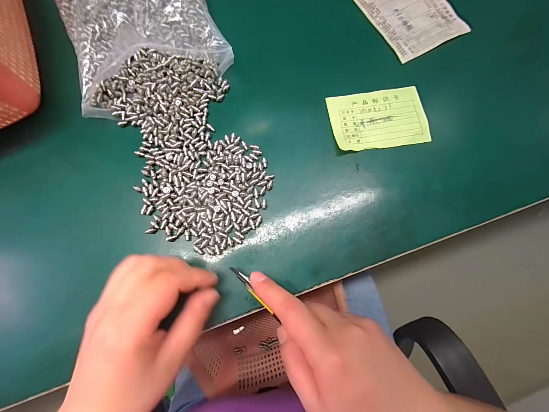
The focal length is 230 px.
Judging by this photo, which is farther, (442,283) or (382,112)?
(442,283)

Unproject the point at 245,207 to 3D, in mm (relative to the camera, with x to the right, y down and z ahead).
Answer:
(-28, 1, 225)

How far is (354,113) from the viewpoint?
0.807ft

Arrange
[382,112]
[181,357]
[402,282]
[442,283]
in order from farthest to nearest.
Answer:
[402,282] → [442,283] → [382,112] → [181,357]

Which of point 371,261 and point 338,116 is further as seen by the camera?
point 338,116

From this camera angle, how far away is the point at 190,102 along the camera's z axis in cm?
25.0

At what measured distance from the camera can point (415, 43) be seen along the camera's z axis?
0.857 ft

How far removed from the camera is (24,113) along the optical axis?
0.815 ft

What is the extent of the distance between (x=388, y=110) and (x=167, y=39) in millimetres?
255

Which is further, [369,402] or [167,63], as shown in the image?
[167,63]

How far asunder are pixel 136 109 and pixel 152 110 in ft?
0.06

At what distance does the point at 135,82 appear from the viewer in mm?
256

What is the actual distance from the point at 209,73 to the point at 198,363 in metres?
0.37

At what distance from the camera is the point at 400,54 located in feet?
0.85

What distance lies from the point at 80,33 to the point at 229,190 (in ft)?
0.81

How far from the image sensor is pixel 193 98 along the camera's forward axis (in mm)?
251

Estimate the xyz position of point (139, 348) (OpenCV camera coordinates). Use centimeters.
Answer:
(-8.4, 8.9, 14.5)

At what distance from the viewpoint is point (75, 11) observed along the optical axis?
10.20 inches

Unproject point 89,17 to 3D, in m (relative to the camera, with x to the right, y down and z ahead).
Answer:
(-0.206, -0.211, 0.260)

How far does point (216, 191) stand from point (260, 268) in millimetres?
85

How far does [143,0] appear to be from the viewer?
0.27 metres

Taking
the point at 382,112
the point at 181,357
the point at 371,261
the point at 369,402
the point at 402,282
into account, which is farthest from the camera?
the point at 402,282

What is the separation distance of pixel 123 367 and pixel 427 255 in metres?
1.57
